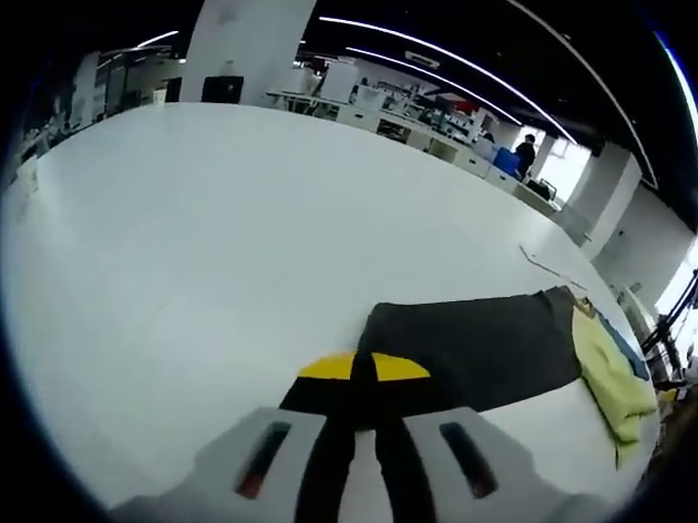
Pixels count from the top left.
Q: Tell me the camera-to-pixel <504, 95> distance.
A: 154.8 inches.
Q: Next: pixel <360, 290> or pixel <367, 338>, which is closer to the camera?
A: Pixel <367, 338>.
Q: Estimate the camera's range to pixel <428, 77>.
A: 181.9 inches.
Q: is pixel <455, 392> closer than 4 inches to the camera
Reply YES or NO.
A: NO.
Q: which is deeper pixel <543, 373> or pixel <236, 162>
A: Pixel <236, 162>.
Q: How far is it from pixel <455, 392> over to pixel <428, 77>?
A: 280.0 inches.
